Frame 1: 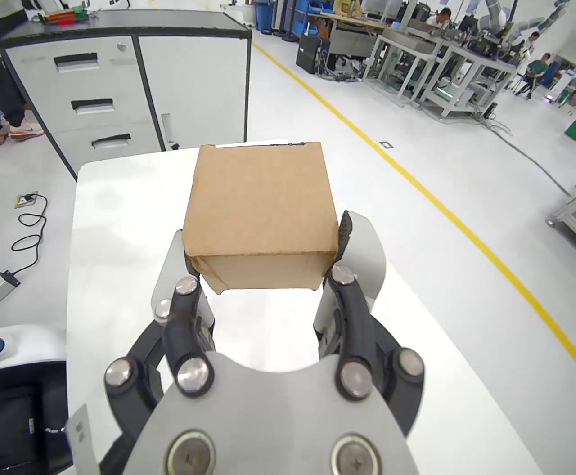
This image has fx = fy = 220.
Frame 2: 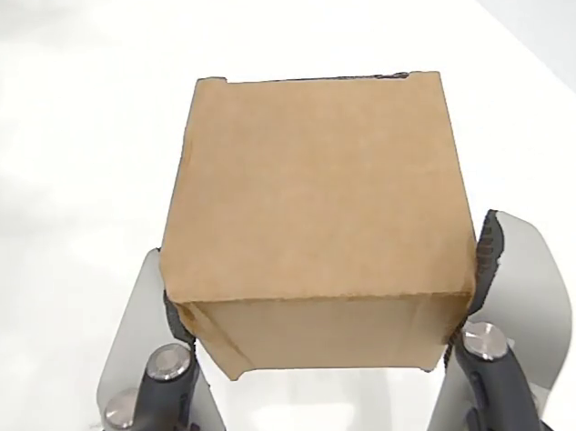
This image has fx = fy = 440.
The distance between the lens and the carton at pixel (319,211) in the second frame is 106 millimetres.
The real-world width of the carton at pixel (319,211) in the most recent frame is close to 73 millimetres.
